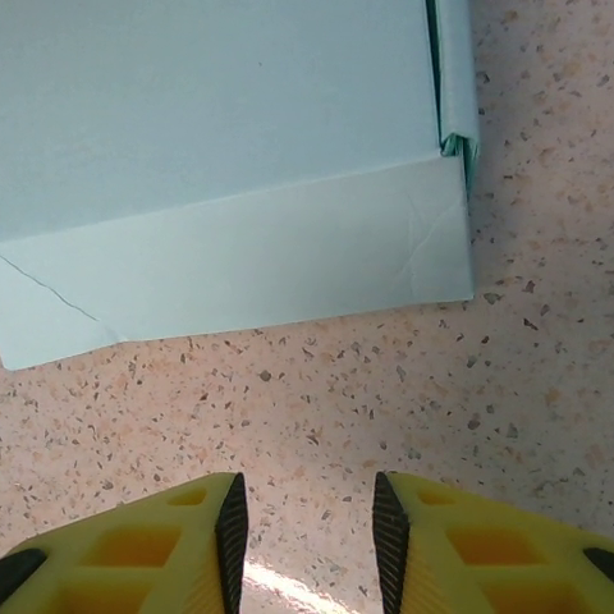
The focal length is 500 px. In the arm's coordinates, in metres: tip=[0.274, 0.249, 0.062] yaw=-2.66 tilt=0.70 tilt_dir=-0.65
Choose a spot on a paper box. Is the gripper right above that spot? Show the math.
Paper box: pixel (182, 166)
Where the gripper would land: (372, 461)
Error right in the image ≈ -0.041 m
Error up in the image ≈ 0.080 m
Image right, in the arm's axes = (cos(yaw), sin(yaw)) = (cos(-2.66), sin(-2.66)) = (-0.886, -0.463)
Image up, in the arm's axes = (-sin(yaw), cos(yaw)) = (0.463, -0.886)
Move = error right · image right + error up · image up = -0.041 · (-0.886, -0.463) + 0.080 · (0.463, -0.886) = (0.073, -0.052) m
Target = tip + move = (0.274, 0.249) + (0.073, -0.052) = (0.347, 0.197) m
Distance to move = √(0.073² + (-0.052)²) = 0.090 m
Lined up (within 0.02 m)? 0.090 ≥ 0.02, so no
